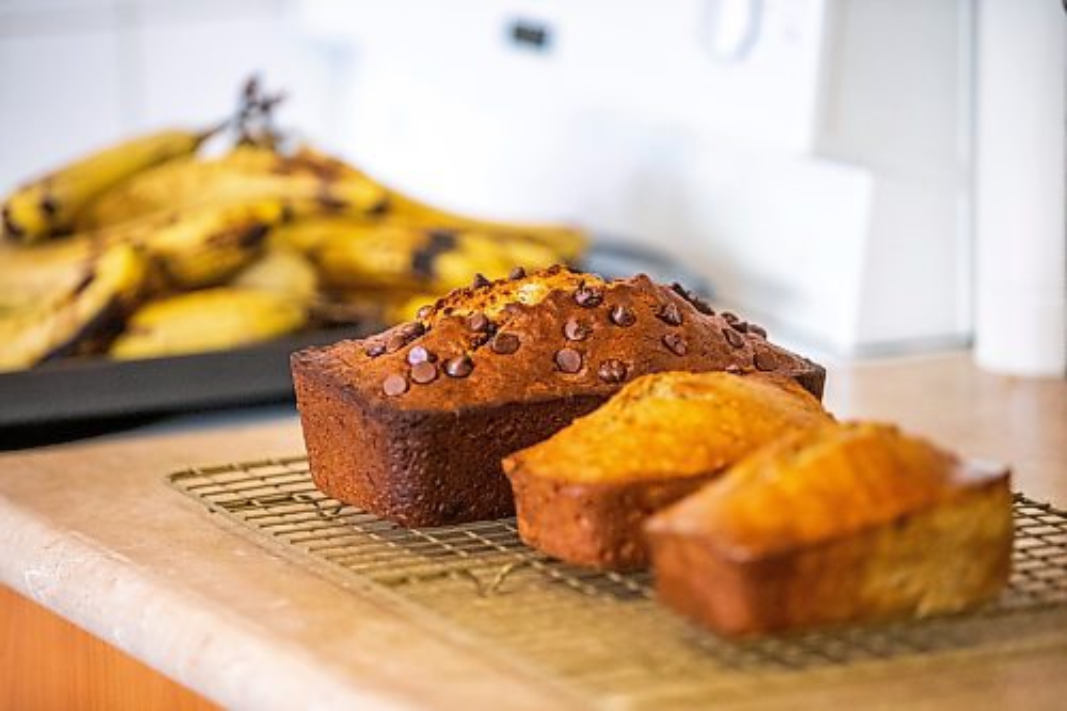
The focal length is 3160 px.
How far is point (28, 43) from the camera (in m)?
2.176
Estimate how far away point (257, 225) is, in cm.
161.4
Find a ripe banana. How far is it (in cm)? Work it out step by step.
Location: (235, 186)
Opposite edges: (86, 210), (378, 186)
Apparent span = sqrt((378 - 86)^2 + (210 - 186)^2) = 293 px
Physical span ≈ 16.0 cm
Distance from the camera = focal length * physical span / apparent span = 3160 * 16.0 / 293 = 172.6 cm
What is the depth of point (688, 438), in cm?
120.0
